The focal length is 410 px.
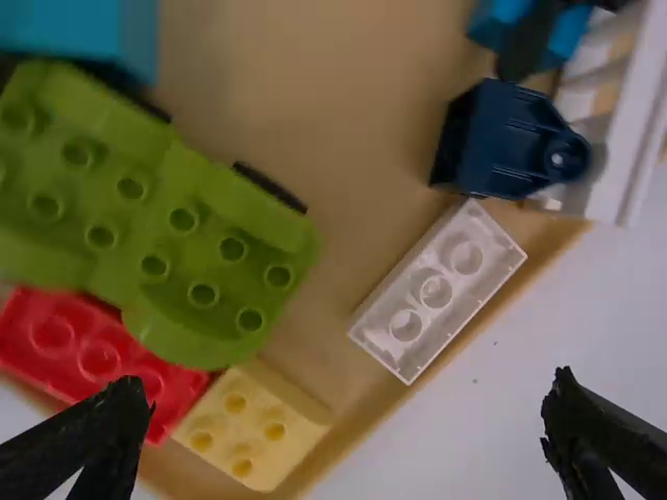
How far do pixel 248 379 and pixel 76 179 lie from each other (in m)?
0.080

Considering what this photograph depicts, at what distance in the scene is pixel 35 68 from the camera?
0.106 metres

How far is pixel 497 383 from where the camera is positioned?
0.173 m

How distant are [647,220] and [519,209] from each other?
0.062 metres

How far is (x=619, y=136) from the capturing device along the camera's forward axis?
0.116 m

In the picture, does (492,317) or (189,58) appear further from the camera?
(492,317)

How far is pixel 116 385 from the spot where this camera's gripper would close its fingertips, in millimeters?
49

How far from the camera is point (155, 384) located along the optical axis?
0.135 metres

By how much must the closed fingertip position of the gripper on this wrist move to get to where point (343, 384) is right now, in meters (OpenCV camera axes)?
(0.000, 0.017, 0.065)

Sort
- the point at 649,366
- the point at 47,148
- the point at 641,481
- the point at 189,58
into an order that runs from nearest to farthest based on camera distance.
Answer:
the point at 641,481 → the point at 47,148 → the point at 189,58 → the point at 649,366

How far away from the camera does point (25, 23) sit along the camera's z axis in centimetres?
9.7

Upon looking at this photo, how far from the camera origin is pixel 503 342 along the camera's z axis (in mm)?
170

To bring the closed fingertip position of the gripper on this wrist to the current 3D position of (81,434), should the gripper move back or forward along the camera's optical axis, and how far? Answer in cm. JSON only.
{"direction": "back", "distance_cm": 2.3}

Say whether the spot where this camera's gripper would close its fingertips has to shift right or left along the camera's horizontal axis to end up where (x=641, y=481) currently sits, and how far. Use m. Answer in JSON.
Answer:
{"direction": "right", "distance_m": 0.048}

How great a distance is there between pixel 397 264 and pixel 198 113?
8.8 cm

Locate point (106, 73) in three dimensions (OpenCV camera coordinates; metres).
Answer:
(-0.068, -0.053, 0.117)

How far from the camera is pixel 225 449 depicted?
139 millimetres

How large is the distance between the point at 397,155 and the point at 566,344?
0.363 feet

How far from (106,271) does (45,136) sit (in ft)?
0.132

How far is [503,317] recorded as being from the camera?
168mm

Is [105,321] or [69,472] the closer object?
[69,472]

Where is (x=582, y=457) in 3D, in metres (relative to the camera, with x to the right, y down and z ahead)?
(0.049, 0.042, 0.082)

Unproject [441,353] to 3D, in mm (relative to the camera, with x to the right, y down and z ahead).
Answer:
(38, 38, 156)

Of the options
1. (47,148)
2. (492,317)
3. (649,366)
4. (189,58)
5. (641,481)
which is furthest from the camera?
(649,366)

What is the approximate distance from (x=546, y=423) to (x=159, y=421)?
12.0 cm

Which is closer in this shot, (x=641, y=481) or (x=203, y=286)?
(x=641, y=481)

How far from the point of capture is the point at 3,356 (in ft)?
0.421
